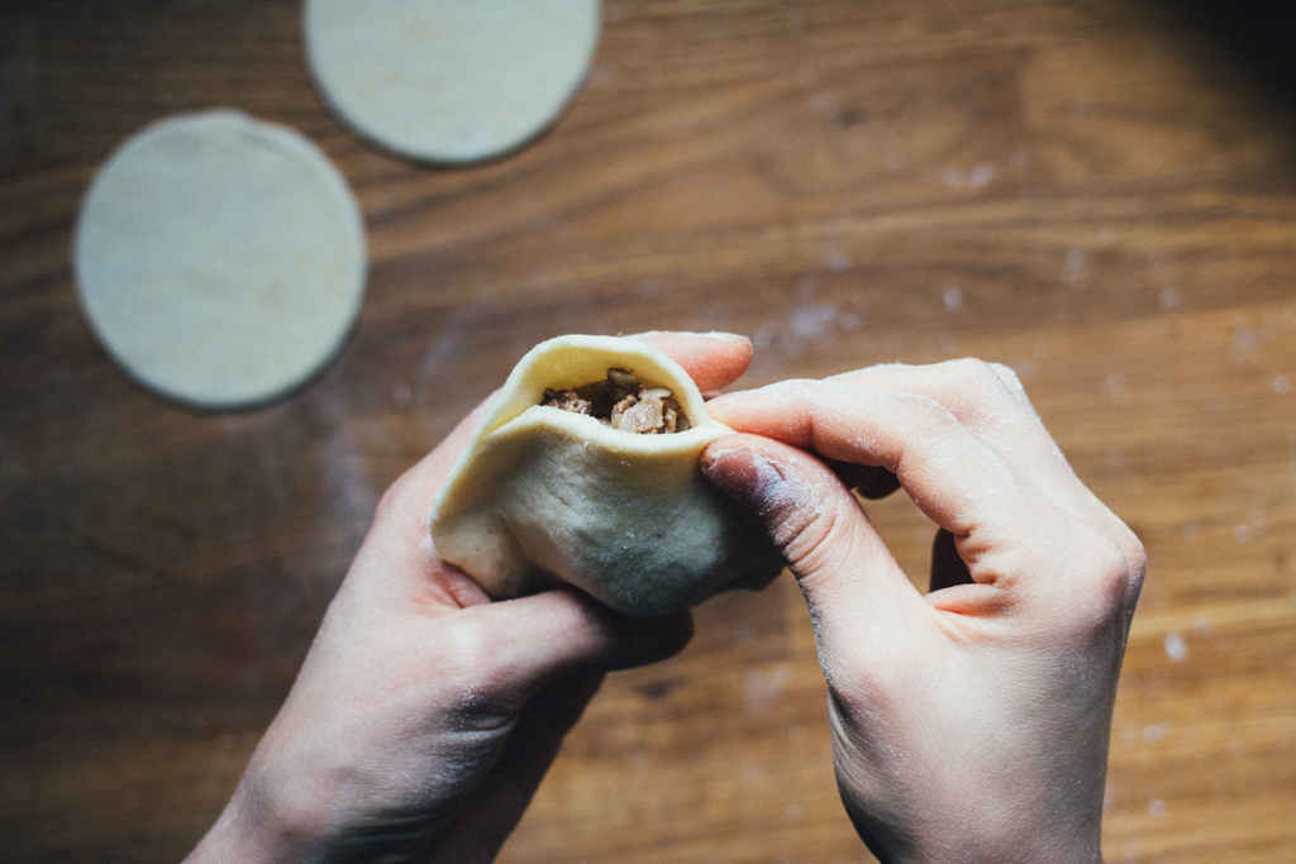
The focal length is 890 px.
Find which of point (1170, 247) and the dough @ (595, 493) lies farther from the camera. That would be point (1170, 247).
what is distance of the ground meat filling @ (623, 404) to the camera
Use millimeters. Around 176 mm.
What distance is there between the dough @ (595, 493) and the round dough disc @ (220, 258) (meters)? About 0.214 m apart.
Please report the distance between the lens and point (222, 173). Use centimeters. It's roughly 31.4 cm from the lens.
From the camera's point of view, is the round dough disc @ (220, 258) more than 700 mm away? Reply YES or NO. NO
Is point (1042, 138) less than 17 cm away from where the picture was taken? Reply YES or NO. NO
